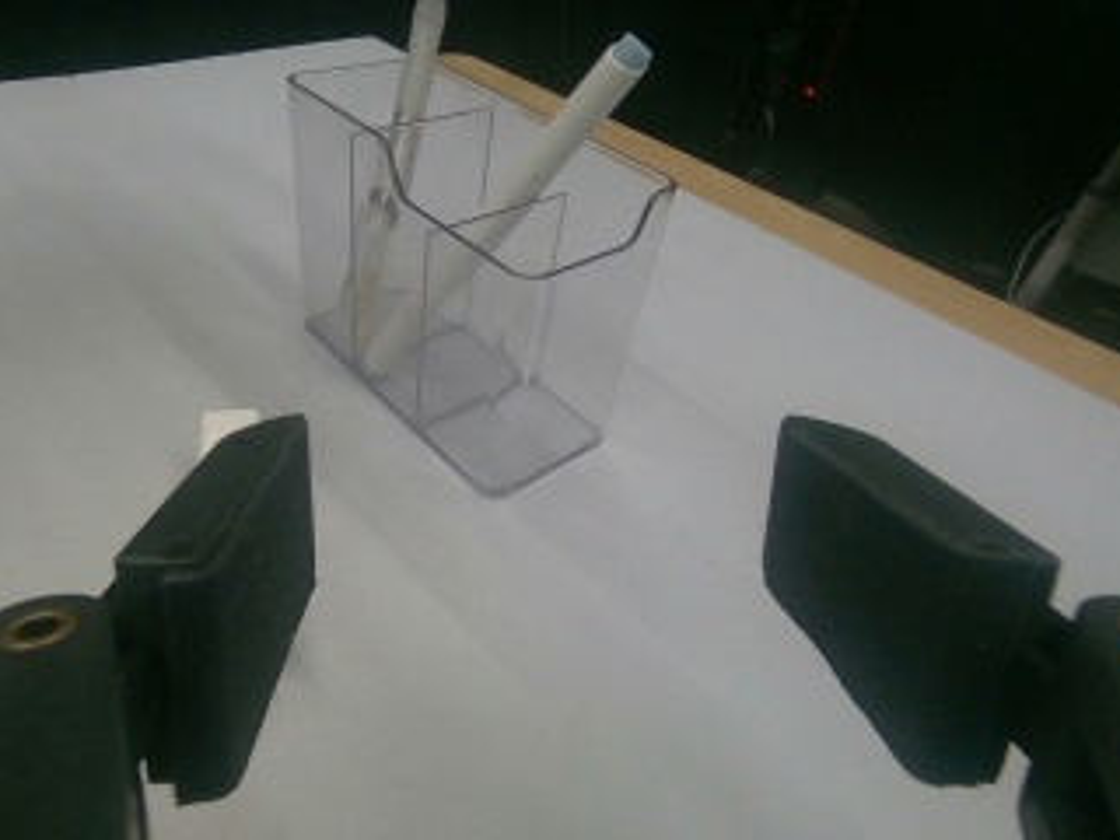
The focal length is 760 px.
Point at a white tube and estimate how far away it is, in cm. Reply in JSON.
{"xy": [621, 64], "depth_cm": 22.2}
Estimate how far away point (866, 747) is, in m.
0.202
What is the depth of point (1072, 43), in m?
1.470
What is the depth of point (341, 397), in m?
0.293
